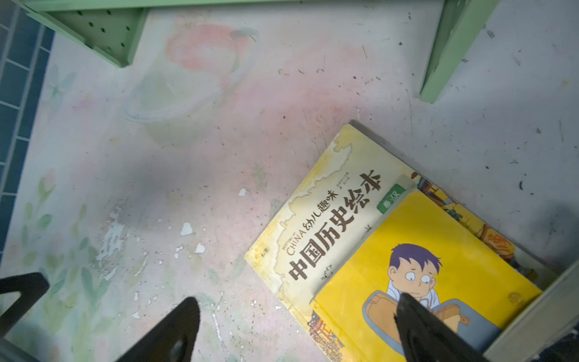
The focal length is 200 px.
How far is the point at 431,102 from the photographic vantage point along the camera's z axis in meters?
0.200

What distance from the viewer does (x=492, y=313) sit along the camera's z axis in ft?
0.508

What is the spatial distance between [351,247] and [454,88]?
0.613 feet

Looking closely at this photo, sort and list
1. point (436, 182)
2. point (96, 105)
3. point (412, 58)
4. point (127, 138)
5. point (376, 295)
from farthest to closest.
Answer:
point (96, 105) > point (127, 138) > point (412, 58) > point (436, 182) > point (376, 295)

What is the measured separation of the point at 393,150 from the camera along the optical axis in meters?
0.220

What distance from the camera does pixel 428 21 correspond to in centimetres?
22.5

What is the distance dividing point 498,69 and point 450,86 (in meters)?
0.041

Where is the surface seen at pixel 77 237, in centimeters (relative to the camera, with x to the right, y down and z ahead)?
(-38.8, 8.1, 36.3)

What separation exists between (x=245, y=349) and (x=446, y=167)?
292mm

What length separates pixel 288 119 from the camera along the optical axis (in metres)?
0.263

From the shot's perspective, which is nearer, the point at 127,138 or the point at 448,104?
the point at 448,104

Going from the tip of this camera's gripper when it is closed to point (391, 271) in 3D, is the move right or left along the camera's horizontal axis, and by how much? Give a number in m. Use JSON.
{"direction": "right", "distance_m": 0.088}

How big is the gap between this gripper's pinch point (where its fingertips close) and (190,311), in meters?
0.044

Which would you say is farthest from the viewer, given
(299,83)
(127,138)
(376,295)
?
(127,138)

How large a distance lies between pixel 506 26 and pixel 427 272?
0.239 meters

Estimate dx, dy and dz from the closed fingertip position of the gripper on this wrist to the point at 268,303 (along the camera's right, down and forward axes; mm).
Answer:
(-29, 77, 147)

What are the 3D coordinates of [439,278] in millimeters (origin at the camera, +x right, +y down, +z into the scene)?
(121, 70, 170)

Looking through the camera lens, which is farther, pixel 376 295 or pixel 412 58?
pixel 412 58

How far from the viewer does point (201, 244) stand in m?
0.279

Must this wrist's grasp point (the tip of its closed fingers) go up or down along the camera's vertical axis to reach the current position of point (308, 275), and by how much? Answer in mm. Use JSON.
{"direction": "down", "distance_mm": 40}

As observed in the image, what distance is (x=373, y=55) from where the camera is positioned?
0.786 feet

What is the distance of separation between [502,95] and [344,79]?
0.503ft

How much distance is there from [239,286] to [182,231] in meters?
0.114

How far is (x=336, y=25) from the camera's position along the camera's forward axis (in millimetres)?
259

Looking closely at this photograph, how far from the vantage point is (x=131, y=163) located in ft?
1.128

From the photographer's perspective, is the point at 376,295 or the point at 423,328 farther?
the point at 376,295

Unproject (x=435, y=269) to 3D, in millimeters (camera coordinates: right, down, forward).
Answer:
(118, 63, 171)
